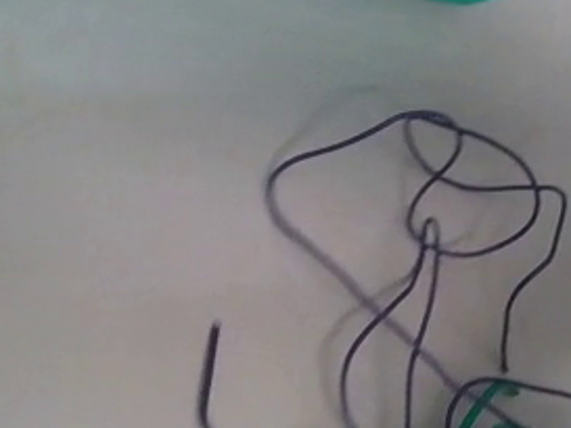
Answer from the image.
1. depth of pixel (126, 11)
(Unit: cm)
23.7 cm.
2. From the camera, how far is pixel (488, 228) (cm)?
29.3 cm.
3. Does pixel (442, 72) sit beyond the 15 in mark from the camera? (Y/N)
N.
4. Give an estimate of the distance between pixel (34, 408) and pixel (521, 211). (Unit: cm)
19.2 cm.
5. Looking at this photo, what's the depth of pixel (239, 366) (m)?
0.223 m.
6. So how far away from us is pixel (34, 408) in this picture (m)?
0.191 m.
